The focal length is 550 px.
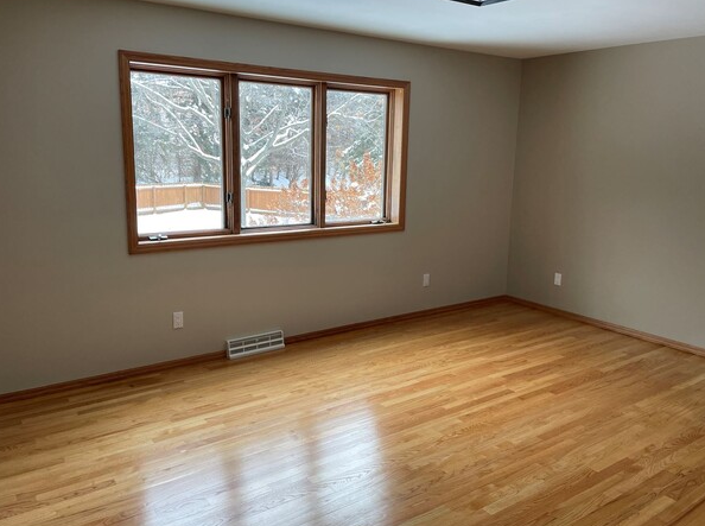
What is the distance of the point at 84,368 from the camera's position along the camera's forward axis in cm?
351

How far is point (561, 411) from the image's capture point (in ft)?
10.7

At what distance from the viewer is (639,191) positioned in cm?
448

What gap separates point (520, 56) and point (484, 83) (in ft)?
1.40

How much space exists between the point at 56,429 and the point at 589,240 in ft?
14.2

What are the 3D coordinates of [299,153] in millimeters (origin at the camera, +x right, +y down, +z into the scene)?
(-416, -862, 4324)

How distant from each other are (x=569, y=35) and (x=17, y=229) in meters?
3.96

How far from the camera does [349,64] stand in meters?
4.28

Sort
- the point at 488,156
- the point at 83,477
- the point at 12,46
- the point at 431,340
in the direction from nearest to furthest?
the point at 83,477 < the point at 12,46 < the point at 431,340 < the point at 488,156

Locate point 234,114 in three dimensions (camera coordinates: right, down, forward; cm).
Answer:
(-83, -105, 388)

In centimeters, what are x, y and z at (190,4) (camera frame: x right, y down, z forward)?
(-101, -161, 342)

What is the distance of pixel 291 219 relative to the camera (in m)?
4.36

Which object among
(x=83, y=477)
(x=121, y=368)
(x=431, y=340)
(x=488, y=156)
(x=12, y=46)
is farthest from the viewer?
(x=488, y=156)

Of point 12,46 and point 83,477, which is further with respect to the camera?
point 12,46

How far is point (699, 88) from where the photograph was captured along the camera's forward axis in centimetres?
401

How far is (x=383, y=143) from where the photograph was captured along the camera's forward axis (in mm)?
4800

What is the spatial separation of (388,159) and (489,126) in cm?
115

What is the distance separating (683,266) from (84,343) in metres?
4.37

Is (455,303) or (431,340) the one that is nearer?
(431,340)

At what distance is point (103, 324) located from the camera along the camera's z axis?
11.6ft

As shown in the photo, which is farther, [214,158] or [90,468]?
[214,158]

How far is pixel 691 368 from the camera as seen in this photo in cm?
394

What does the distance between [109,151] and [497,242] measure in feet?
12.2
